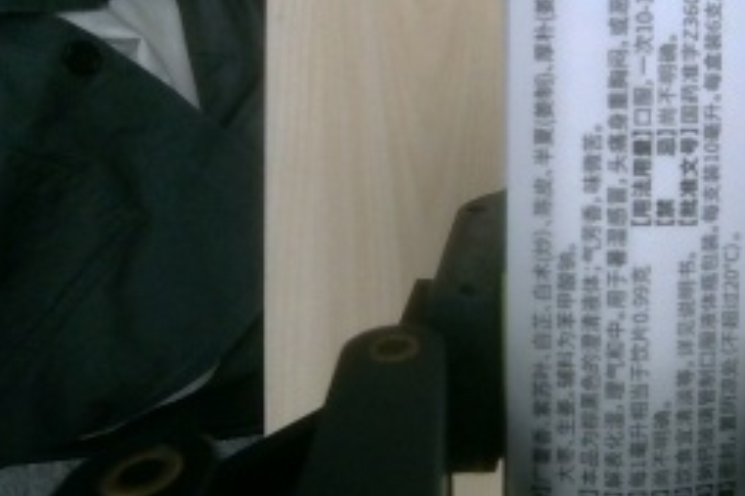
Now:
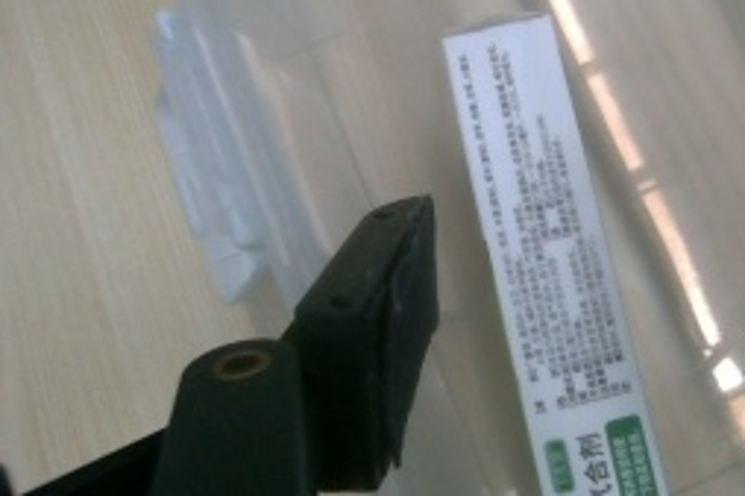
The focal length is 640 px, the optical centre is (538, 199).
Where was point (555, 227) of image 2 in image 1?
moved
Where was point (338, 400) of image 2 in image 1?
on the gripper
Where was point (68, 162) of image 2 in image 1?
hidden
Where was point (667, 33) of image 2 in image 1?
out of view
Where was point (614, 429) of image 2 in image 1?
out of view
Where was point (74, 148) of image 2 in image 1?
hidden
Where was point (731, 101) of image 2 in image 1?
out of view
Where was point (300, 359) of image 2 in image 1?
on the gripper
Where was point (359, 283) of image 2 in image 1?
on the gripper
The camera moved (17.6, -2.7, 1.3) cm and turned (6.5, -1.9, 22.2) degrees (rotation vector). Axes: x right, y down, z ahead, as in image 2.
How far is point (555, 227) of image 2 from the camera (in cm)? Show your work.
Same point in image 1: it moved, so can't triangulate
Depth by eye ≈ 14.7 cm
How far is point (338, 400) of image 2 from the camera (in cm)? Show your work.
Same point in image 1: it moves with the camera, so can't triangulate
Depth by eye ≈ 7.0 cm
